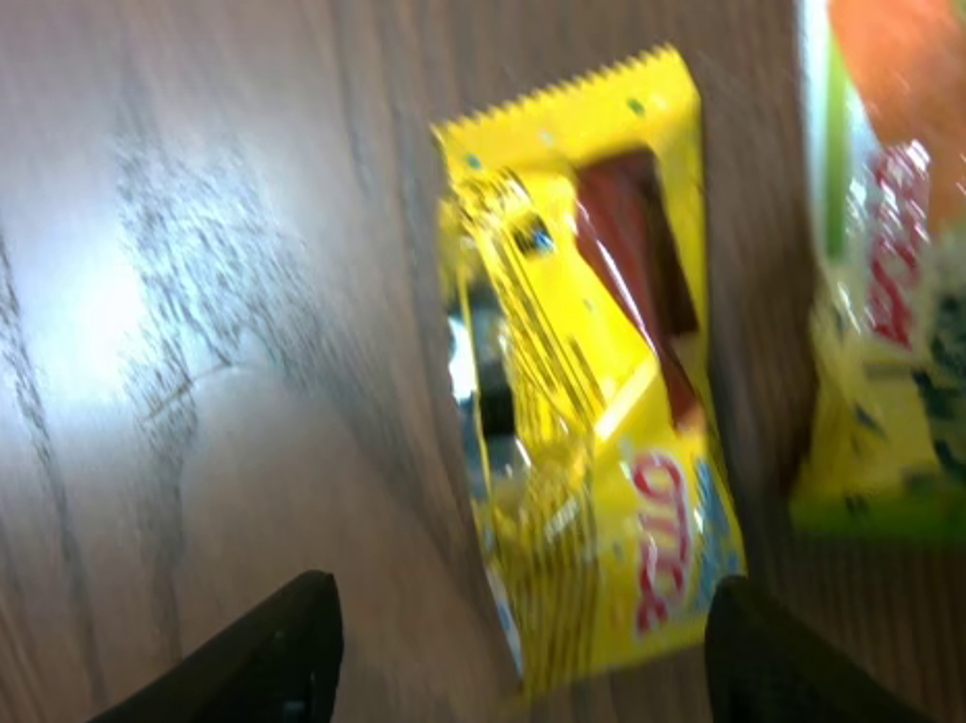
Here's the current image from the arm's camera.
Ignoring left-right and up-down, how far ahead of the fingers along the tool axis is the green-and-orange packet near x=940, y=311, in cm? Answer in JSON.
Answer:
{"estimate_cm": 3.7}
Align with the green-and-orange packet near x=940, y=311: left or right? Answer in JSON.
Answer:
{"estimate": "right"}
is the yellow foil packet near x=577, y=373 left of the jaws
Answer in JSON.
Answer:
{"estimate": false}
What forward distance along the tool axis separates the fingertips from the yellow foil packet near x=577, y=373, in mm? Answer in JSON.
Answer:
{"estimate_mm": 33}
